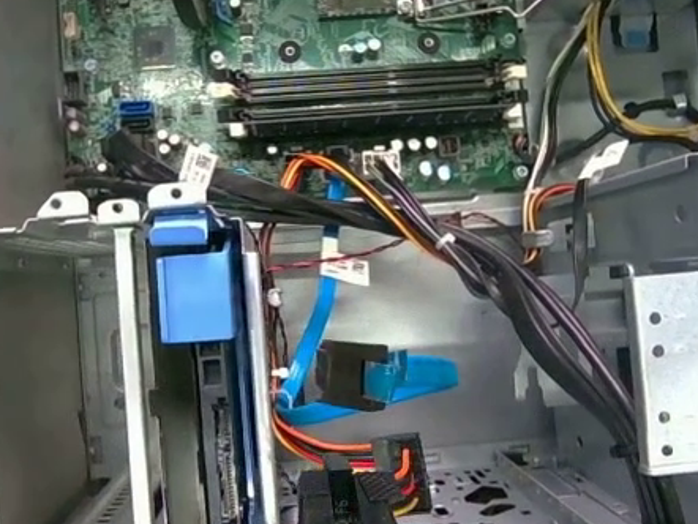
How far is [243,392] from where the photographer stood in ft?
0.641

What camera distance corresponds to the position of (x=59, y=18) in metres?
0.317

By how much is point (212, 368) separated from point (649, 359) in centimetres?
13.3

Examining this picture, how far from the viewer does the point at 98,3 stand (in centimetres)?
31.7

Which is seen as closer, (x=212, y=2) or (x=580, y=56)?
(x=212, y=2)

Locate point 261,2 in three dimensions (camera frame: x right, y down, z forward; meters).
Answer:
(-0.047, -0.138, 0.330)

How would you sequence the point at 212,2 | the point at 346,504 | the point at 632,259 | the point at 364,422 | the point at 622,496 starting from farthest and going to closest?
the point at 364,422 > the point at 212,2 > the point at 622,496 > the point at 632,259 > the point at 346,504

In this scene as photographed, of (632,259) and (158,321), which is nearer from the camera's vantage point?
(158,321)

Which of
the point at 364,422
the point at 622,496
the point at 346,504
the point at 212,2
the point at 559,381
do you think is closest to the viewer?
the point at 346,504

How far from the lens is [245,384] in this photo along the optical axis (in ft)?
0.644

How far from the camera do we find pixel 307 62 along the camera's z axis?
0.331m

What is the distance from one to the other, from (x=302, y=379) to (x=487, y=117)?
0.163m

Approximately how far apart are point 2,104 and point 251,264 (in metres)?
0.115

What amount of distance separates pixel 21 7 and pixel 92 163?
0.083m

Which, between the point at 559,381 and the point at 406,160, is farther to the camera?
the point at 406,160

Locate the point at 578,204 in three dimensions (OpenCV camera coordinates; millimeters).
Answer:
(98, -25, 275)

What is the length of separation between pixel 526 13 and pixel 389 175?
132 mm

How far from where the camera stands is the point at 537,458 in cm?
34.5

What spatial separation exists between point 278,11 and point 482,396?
23.6 centimetres

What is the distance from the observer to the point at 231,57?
327 millimetres

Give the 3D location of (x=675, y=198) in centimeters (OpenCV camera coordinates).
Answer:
(11.4, -2.2, 22.7)

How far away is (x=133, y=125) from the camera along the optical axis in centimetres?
31.4

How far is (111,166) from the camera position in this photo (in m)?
0.311
